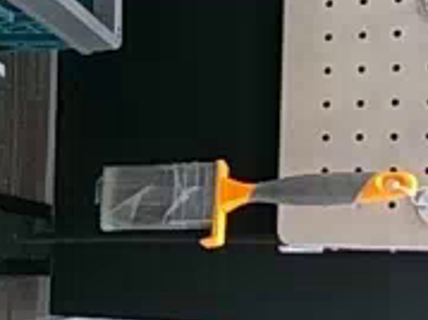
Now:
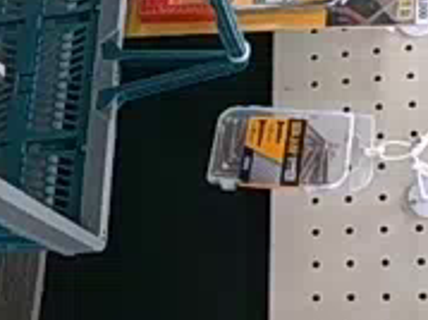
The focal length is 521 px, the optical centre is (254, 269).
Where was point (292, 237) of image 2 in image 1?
[305, 43]
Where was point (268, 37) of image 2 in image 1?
out of view
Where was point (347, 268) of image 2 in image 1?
[358, 75]
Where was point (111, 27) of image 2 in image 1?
out of view
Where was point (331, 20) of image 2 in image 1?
out of view
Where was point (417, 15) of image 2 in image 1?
out of view
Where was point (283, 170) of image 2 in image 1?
out of view
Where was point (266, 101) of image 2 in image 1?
out of view
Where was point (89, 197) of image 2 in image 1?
out of view
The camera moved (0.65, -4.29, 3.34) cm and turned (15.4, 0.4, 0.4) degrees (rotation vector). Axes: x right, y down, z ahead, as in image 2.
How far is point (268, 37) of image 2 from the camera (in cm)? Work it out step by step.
Same point in image 1: out of view, so can't triangulate
Depth: about 52.6 cm
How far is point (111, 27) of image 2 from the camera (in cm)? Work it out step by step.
Same point in image 1: out of view, so can't triangulate
Depth: about 42.8 cm
